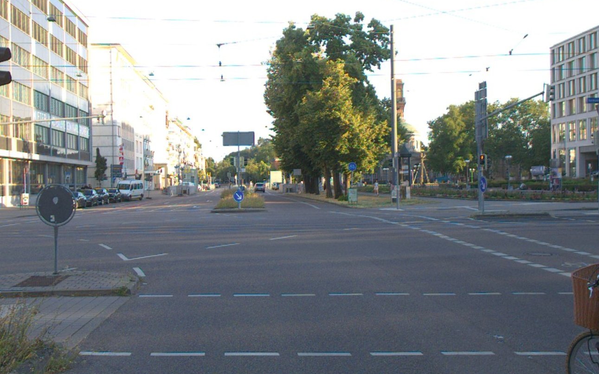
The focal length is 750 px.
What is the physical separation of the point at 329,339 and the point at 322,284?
13.8 ft

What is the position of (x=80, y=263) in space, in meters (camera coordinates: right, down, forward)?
(-4.58, 1.52, 15.48)

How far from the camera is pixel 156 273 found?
1340 cm

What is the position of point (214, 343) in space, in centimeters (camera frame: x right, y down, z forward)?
(-87, 153, 763)

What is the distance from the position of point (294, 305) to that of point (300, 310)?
433mm

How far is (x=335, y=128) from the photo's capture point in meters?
63.2

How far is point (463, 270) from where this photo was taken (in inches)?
553

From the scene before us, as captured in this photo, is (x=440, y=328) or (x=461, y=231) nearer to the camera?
(x=440, y=328)

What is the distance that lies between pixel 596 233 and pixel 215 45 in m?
11.9

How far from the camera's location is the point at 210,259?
52.1ft

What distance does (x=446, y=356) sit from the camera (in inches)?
278

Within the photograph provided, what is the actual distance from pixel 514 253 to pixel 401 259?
2851mm

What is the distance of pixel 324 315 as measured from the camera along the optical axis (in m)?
9.19

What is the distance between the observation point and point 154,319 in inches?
349

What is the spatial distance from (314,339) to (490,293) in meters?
4.38

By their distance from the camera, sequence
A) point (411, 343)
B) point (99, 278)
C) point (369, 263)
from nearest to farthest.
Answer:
point (411, 343)
point (99, 278)
point (369, 263)

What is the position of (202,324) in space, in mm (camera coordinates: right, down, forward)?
(-1120, 1512, 8585)

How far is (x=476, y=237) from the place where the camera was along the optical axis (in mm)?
20792

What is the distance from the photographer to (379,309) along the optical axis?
9.71m

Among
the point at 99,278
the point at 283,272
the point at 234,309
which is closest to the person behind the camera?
the point at 234,309

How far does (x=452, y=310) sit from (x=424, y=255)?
7.16 meters

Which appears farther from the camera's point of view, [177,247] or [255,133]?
[255,133]

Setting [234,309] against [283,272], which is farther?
[283,272]
